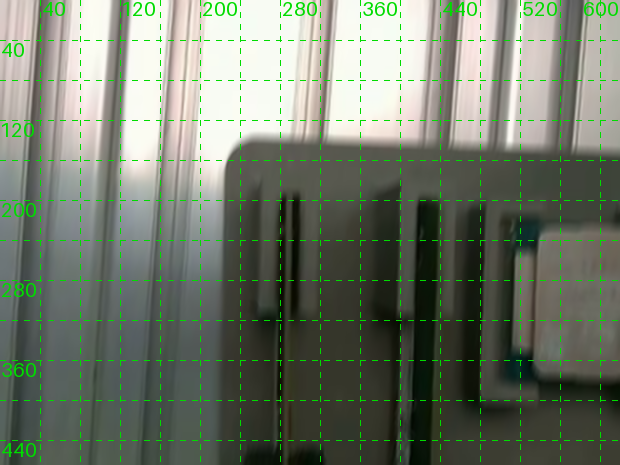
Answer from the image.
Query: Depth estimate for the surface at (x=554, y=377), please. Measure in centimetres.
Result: Around 19.2 centimeters.
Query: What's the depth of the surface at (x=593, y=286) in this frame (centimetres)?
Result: Close to 18.2 centimeters.
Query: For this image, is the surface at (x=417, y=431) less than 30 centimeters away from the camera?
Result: yes
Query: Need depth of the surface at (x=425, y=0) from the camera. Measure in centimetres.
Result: Roughly 20.2 centimeters from the viewpoint.
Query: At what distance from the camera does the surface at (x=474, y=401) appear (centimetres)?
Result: Somewhere near 18.8 centimeters.
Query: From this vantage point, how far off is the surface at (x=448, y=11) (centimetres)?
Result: The camera is 20.5 centimeters from the surface at (x=448, y=11).
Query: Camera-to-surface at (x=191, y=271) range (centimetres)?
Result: It's roughly 18.5 centimeters from the lens.
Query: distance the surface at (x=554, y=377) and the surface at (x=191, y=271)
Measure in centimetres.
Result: It comes to 11.4 centimeters.
